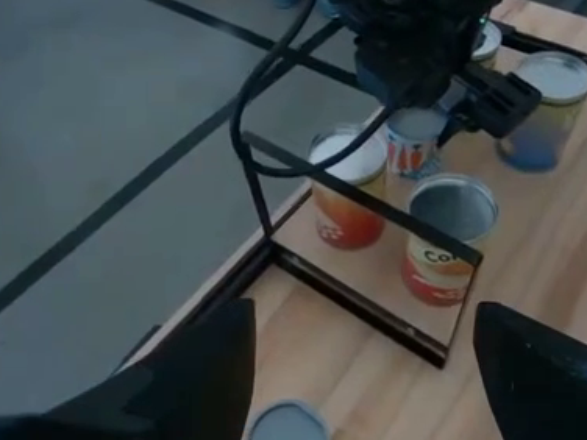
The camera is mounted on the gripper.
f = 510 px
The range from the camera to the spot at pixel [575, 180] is 0.556 m.
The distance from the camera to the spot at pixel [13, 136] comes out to 2.099 m.
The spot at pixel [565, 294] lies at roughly 0.472 m from the camera.
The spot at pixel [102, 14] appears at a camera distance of 2.609 m.
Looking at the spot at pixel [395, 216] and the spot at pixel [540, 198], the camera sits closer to the spot at pixel [395, 216].
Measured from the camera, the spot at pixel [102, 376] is 1.410 m away.
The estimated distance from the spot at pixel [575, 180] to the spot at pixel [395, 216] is 0.344 m.
